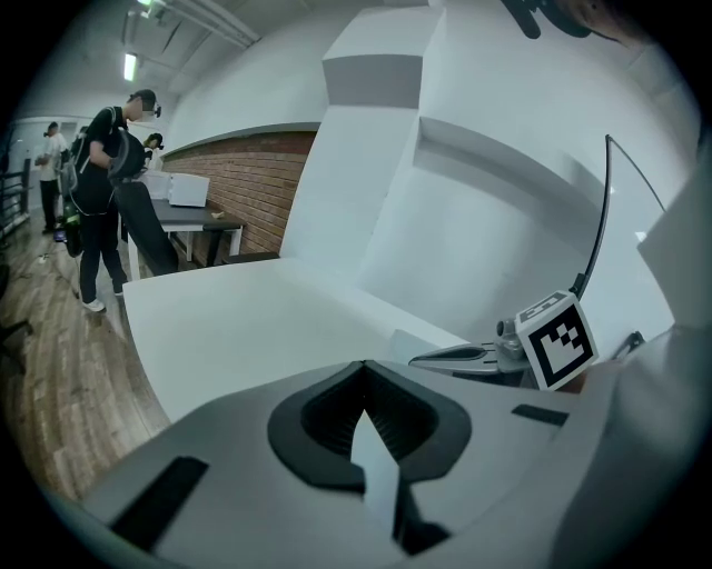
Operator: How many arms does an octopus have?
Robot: Eight
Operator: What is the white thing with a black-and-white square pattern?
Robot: A fiducial marker cube
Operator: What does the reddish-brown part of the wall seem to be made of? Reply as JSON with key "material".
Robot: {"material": "brick"}
Operator: what depth is the brick wall at [250, 179] at
Say it as you would aloud.
Robot: forty inches
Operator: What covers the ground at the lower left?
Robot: Wood-look flooring
Operator: How far would I have to move to get from point [421, 329] to the brick wall at [250, 179] in a straight line? Say it as you would aloud.
Robot: fifty-seven inches
